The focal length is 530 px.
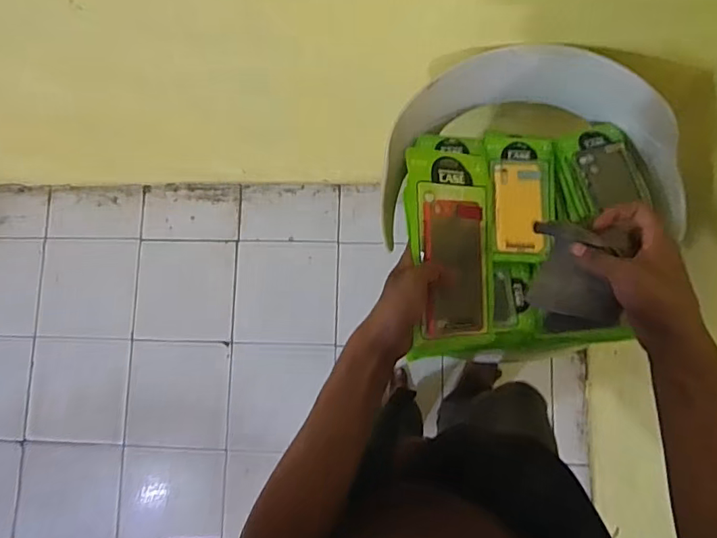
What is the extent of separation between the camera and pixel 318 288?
5.114 feet

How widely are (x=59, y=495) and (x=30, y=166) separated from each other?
0.952 metres

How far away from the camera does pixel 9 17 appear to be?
0.932m

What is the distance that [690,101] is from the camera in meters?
0.940

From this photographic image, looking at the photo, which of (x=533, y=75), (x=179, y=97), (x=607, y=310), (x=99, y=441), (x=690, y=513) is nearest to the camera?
(x=690, y=513)

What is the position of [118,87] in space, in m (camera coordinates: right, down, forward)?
(-0.547, -0.414, 1.198)

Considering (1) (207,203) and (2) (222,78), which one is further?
(1) (207,203)

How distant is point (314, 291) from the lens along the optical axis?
5.110ft

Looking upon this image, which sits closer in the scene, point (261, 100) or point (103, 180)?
point (261, 100)

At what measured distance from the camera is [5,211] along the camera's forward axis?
161.9 cm

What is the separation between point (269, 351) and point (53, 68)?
34.62 inches

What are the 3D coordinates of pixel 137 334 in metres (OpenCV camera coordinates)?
(-0.658, 0.196, 1.564)

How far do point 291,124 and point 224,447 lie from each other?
92.8 centimetres

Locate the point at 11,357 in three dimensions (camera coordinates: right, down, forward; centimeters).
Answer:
(-103.6, 26.6, 156.9)

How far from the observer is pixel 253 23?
1.227 metres

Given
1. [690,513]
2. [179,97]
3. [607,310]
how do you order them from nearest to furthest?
[690,513] < [607,310] < [179,97]

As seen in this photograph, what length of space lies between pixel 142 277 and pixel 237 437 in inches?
21.75

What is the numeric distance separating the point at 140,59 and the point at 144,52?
0.019 meters

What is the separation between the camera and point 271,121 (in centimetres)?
141.6

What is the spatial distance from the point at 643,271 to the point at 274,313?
119.5cm

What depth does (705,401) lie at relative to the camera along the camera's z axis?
1.414 feet

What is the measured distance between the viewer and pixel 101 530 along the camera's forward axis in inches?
58.52

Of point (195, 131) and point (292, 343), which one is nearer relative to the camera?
point (195, 131)
